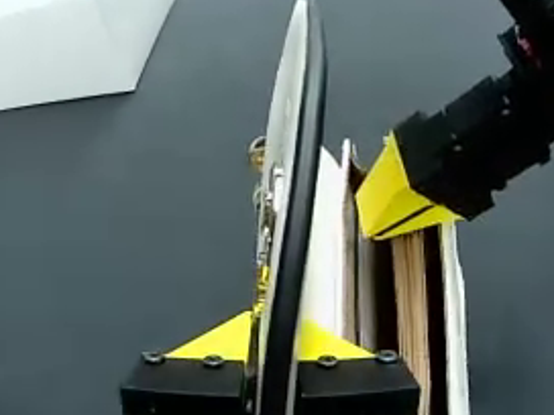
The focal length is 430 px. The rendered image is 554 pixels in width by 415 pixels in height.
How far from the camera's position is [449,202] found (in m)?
0.16

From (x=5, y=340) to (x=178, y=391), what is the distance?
1.100ft

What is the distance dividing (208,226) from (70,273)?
135 mm

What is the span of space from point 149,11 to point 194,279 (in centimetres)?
39.3

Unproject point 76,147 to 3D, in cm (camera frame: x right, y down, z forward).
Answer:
(-22.8, -6.5, 45.0)

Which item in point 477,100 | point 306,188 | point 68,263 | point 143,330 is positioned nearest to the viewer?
point 306,188

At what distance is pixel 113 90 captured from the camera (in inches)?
19.44

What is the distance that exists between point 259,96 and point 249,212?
0.15 m

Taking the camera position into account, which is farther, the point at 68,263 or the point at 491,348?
the point at 68,263

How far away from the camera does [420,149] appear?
149mm

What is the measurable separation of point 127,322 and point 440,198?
0.872 ft

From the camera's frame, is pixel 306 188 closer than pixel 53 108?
Yes

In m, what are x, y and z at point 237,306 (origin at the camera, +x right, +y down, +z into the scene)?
(-0.030, 0.076, 0.325)

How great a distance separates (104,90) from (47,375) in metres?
0.35

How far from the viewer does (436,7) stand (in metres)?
0.55

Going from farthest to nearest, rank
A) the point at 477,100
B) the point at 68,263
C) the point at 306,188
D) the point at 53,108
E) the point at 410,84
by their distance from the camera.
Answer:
the point at 53,108 > the point at 410,84 > the point at 68,263 > the point at 477,100 > the point at 306,188

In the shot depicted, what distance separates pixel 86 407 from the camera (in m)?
0.28

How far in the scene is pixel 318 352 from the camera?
100 millimetres

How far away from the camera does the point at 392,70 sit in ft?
1.54

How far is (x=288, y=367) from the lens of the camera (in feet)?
0.30

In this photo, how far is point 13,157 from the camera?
0.46m

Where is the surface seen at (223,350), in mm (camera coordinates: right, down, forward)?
(-13, 35, 100)

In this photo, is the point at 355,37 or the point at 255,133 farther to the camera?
the point at 355,37
